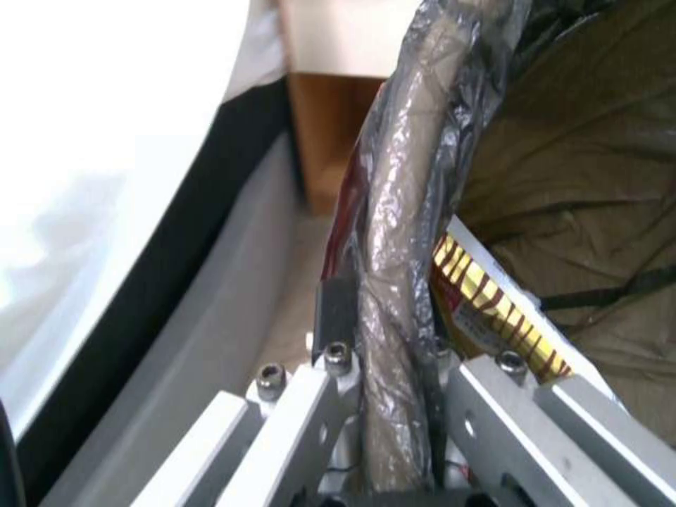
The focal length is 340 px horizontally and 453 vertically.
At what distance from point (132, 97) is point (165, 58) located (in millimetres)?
52

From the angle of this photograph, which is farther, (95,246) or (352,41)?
(352,41)

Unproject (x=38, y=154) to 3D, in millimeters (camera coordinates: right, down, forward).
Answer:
(-232, -59, 265)

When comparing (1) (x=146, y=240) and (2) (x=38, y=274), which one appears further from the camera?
(1) (x=146, y=240)

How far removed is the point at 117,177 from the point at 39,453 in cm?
21.4

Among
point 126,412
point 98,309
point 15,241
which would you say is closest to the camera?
point 15,241

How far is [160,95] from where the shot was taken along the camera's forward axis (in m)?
0.348

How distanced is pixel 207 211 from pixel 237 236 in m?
0.075

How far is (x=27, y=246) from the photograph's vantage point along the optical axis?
0.261 meters

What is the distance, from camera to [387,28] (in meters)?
0.512

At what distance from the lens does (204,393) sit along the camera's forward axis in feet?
1.788

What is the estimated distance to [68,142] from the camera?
28.1cm

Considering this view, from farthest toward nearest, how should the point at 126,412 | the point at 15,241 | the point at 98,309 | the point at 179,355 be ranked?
the point at 179,355 > the point at 126,412 > the point at 98,309 > the point at 15,241

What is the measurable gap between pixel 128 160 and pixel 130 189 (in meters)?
0.021

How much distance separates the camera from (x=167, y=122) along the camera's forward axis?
0.359 meters

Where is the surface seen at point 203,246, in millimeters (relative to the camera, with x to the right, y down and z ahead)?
(-208, -11, 532)

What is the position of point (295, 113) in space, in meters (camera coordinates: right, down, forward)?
(-0.077, -0.194, 0.628)

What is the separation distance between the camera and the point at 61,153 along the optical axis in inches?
10.92

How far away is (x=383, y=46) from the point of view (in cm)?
52.3

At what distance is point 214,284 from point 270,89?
10.45 inches

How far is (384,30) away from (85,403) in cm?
52.7

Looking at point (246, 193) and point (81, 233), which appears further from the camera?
point (246, 193)

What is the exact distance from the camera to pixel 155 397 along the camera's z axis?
0.442 metres
